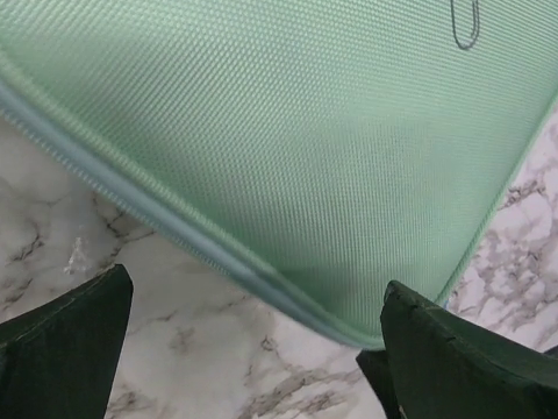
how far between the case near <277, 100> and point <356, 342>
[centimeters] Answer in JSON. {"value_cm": 10.5}
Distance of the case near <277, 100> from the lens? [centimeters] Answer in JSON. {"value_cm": 13.3}
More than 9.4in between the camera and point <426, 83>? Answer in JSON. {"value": false}
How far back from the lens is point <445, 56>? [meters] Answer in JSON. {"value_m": 0.172}
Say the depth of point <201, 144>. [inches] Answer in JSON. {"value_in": 4.8}
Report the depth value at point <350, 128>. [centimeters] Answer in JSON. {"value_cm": 15.3}
